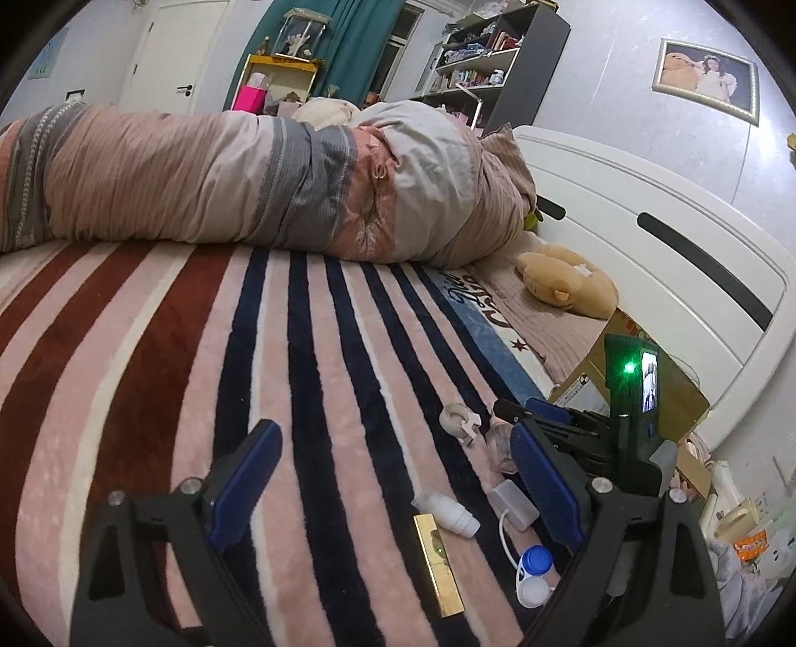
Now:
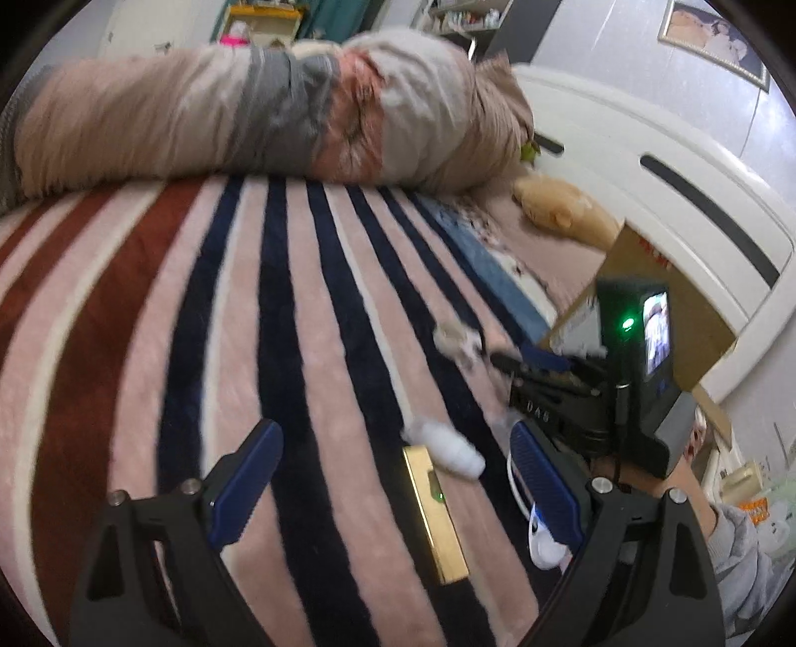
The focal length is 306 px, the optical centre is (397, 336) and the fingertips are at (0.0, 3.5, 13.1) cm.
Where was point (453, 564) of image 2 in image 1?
[452, 603]
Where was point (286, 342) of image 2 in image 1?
[317, 426]
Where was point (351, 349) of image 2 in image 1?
[371, 431]
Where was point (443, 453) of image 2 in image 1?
[445, 517]
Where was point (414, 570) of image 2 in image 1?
[420, 606]
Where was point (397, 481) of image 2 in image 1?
[408, 540]
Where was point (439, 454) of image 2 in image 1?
[442, 518]
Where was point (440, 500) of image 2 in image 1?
[442, 556]
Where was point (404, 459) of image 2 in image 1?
[414, 524]
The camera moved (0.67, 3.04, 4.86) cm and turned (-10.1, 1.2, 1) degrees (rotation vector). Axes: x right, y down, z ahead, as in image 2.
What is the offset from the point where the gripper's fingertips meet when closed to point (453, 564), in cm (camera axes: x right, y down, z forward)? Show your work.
In image 1: (452, 603)
Lens distortion: too large to triangulate
Estimated depth ≈ 13.5 cm
Right of the camera ≈ 3.2 cm
Down from the camera ≈ 12.8 cm
Offset = (right, down, depth) − fingertips = (3.2, 12.8, 13.5) − (0.0, 3.5, 13.1) = (3.2, 9.3, 0.4) cm
Between the fingers? no
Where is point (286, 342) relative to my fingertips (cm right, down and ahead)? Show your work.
In image 1: (317, 426)
Lens distortion: too large to triangulate
Estimated depth ≈ 22.5 cm
Right of the camera ≈ -8.5 cm
Down from the camera ≈ 0.4 cm
Offset = (right, down, depth) − fingertips = (-8.5, 0.4, 22.5) − (0.0, 3.5, 13.1) = (-8.5, -3.1, 9.4) cm
Between the fingers? no
